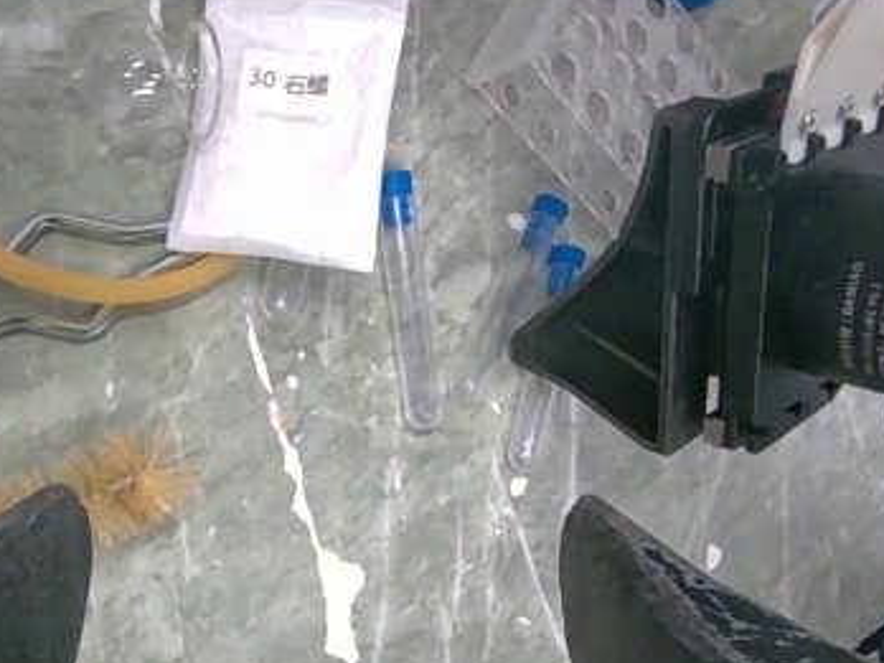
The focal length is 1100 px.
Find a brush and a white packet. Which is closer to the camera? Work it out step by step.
Brush: pixel (133, 476), depth ≈ 28.6 cm
White packet: pixel (303, 16), depth ≈ 32.3 cm
Comparison: 28.6 < 32.3
Answer: brush
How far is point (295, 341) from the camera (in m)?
0.34
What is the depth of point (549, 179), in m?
0.41
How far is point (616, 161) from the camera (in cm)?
42.2
